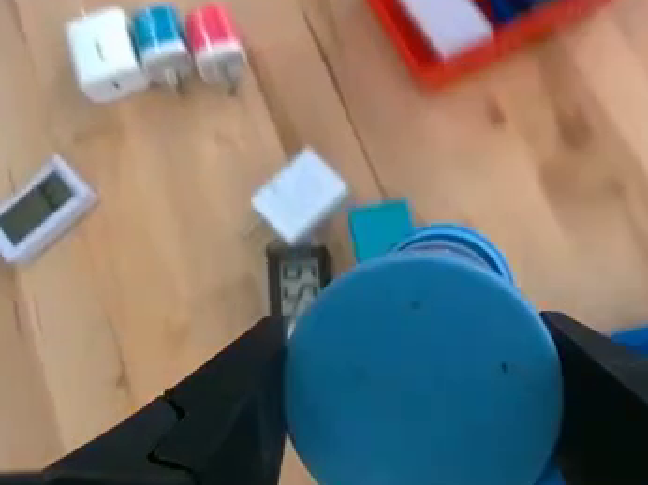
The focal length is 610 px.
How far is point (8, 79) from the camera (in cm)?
39.5
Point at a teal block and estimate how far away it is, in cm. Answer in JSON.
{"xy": [381, 221], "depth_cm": 34.4}
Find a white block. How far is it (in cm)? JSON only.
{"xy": [439, 6], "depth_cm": 36.5}
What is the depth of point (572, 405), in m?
0.092
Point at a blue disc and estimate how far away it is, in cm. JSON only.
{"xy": [422, 377], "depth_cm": 9.2}
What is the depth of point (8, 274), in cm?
36.7
